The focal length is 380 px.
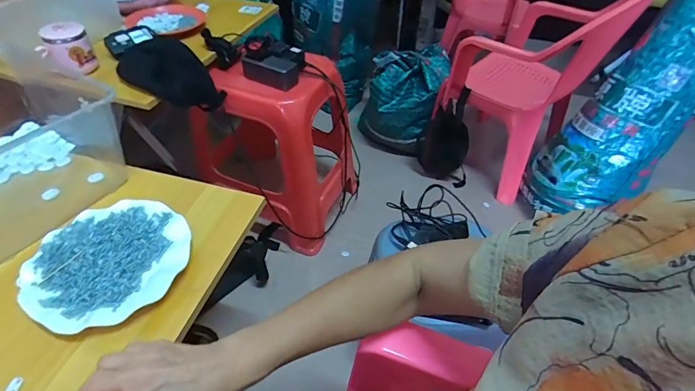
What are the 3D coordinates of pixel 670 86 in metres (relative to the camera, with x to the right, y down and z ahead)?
(0.676, -0.228, 0.804)

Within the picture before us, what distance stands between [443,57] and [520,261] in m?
1.091

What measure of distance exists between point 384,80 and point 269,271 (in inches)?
26.99

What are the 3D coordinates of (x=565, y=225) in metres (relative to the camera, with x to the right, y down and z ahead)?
(0.158, 0.021, 0.278)

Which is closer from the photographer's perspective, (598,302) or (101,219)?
(598,302)

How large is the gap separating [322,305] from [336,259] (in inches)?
28.35

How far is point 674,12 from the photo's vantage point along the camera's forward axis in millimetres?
752

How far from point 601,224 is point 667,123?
0.827 meters

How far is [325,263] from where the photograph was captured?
1103 millimetres

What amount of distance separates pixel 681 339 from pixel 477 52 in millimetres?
1034

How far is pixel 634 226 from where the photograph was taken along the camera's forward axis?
0.215 meters

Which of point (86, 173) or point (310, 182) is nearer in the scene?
point (86, 173)

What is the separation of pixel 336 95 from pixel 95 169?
527mm

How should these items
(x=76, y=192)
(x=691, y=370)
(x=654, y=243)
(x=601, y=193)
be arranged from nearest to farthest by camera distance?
(x=691, y=370) < (x=654, y=243) < (x=76, y=192) < (x=601, y=193)

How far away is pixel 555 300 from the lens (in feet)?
0.797

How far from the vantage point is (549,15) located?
111.5cm

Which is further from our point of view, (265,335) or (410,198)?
(410,198)

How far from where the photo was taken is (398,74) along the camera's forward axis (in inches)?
48.31

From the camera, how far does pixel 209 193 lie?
0.590 meters

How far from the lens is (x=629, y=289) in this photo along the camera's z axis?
0.215 metres

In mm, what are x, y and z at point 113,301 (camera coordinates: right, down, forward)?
(-266, 120, 436)

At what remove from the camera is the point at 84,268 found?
46.1 cm

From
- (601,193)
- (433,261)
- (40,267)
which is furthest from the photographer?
(601,193)
